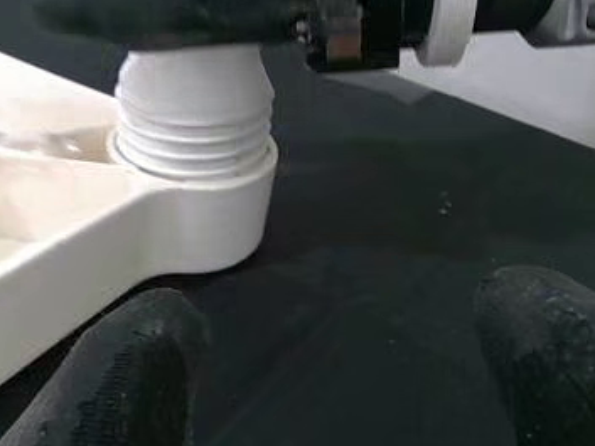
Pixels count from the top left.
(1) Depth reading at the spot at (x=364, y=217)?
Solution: approx. 31.0 centimeters
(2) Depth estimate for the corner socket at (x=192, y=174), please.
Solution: approx. 22.4 centimeters
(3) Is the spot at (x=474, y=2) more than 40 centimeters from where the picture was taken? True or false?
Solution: false
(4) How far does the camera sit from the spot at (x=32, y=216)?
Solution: approx. 23.9 centimeters
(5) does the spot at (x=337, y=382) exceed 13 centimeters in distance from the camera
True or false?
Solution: true
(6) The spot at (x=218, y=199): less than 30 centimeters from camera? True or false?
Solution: true
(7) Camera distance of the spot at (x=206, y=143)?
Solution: approx. 22.1 centimeters
